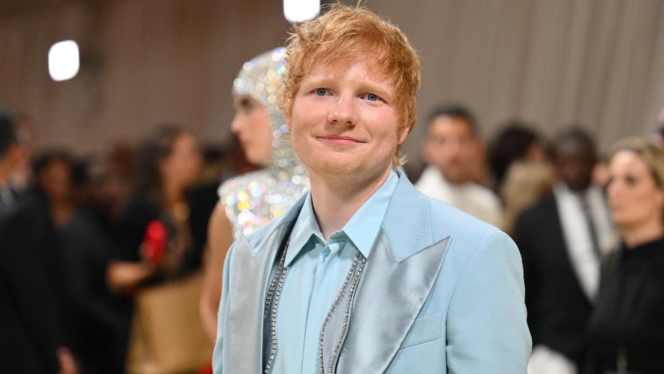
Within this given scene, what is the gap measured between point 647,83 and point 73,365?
4890mm

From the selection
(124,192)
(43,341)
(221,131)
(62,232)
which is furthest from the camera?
(221,131)

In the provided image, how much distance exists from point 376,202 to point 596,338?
2409 millimetres

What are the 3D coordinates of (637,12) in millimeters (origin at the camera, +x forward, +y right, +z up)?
(6738, 2515, 1431)

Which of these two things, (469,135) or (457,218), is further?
(469,135)

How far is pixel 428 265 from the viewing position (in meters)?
1.46

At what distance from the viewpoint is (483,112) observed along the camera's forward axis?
7.82 metres

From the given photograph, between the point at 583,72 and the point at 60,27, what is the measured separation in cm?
903

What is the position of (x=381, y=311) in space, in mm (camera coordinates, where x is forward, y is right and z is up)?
(1460, 88, -221)

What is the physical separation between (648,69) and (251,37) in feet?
17.9

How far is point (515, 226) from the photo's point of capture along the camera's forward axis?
4.64 m

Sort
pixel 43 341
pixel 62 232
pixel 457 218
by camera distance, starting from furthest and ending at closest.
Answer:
pixel 62 232, pixel 43 341, pixel 457 218

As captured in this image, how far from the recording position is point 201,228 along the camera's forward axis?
14.9ft

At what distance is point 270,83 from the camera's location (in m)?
2.85

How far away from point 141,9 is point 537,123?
272 inches

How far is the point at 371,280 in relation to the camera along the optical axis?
1.50 meters

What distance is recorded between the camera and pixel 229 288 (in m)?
1.72

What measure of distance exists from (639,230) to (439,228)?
2494mm

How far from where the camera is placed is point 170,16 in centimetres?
1159

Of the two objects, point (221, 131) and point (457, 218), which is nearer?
point (457, 218)

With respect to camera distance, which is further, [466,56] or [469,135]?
[466,56]

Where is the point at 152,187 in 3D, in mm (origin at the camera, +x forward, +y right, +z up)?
(4980, -1089, -5)

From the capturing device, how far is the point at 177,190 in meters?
4.98
